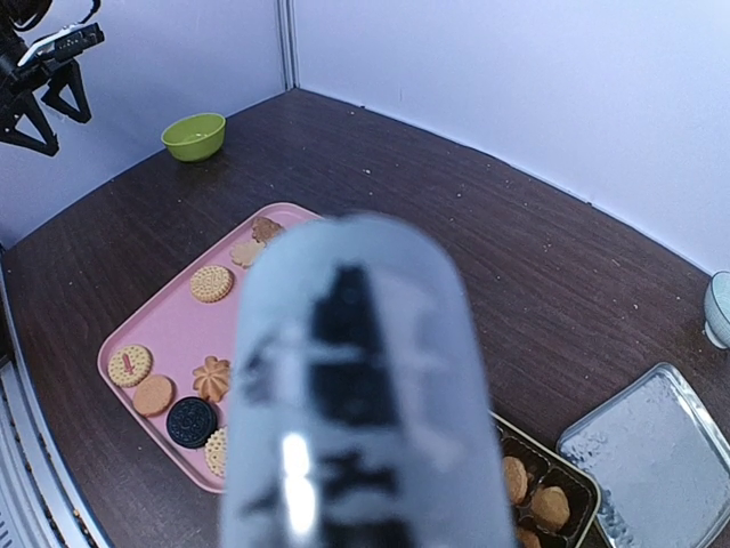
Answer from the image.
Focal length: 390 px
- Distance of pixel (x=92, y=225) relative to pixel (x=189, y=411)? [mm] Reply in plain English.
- roughly 377mm
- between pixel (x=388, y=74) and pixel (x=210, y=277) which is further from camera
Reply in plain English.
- Probably pixel (x=388, y=74).
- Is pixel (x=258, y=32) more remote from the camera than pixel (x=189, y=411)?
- Yes
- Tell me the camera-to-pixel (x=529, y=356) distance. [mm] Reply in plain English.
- Estimated at 352mm.
